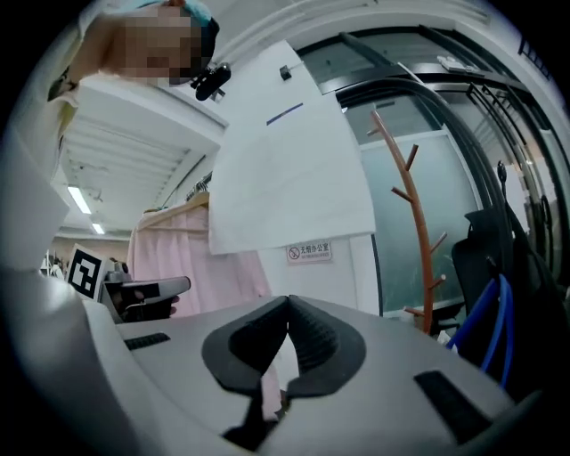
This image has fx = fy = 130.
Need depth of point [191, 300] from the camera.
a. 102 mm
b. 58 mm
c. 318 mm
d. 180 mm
c
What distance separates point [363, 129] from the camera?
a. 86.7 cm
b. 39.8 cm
a
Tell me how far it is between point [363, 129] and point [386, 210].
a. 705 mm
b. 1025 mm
a
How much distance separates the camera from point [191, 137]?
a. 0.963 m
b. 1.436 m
a
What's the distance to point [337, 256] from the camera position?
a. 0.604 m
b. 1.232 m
a
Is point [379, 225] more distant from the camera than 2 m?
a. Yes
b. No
b
